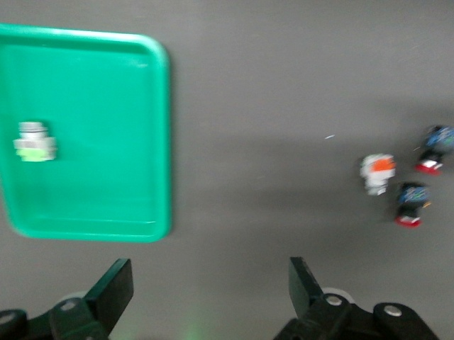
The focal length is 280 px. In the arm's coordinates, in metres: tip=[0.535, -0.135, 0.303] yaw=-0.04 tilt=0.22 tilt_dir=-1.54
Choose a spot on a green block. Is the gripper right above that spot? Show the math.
Green block: at (34, 141)
Where the gripper would land: (219, 153)
Gap right in the picture ~ -0.282 m
Gap up in the picture ~ 0.034 m
Picture right, in the arm's axes = (cos(yaw), sin(yaw)) = (cos(-0.04), sin(-0.04)) = (0.999, -0.040)
Picture up, in the arm's axes = (-sin(yaw), cos(yaw)) = (0.040, 0.999)
Move = gap right * picture right + gap up * picture up = -0.282 * (0.999, -0.040) + 0.034 * (0.040, 0.999) = (-0.280, 0.045) m
New position = tip + move = (0.535, -0.135) + (-0.280, 0.045) = (0.255, -0.090) m
Distance to move = sqrt((-0.280)**2 + 0.045**2) = 0.284 m
Lined up (within 0.02 m)? 0.284 >= 0.02, so no
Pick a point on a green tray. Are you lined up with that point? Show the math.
Green tray: at (98, 206)
Where the gripper would land: (219, 153)
Gap right in the picture ~ -0.217 m
Gap up in the picture ~ -0.091 m
Picture right, in the arm's axes = (cos(yaw), sin(yaw)) = (cos(-0.04), sin(-0.04)) = (0.999, -0.040)
Picture up, in the arm's axes = (-sin(yaw), cos(yaw)) = (0.040, 0.999)
Move = gap right * picture right + gap up * picture up = -0.217 * (0.999, -0.040) + (-0.091) * (0.040, 0.999) = (-0.220, -0.082) m
New position = tip + move = (0.535, -0.135) + (-0.220, -0.082) = (0.315, -0.217) m
Distance to move = sqrt((-0.220)**2 + (-0.082)**2) = 0.235 m
Lined up (within 0.02 m)? 0.235 >= 0.02, so no
